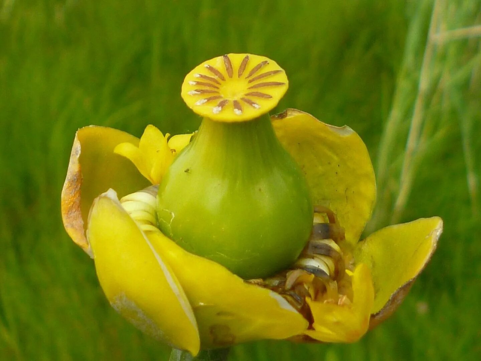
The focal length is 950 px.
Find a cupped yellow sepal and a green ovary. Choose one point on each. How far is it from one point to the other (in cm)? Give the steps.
Cupped yellow sepal: pixel (139, 277), depth ≈ 10.9 cm
Green ovary: pixel (236, 199), depth ≈ 11.5 cm
Gap in the image plane ≈ 1.4 cm
Depth gap = 11.5 - 10.9 = 0.6 cm
Total distance = √(gap in the image plane² + depth gap²) = √(1.4² + 0.6²) = 1.5 cm
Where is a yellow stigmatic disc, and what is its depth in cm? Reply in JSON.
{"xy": [234, 87], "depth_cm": 11.8}
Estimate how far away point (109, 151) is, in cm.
13.7
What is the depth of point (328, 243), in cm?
12.8
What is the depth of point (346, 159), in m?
0.14
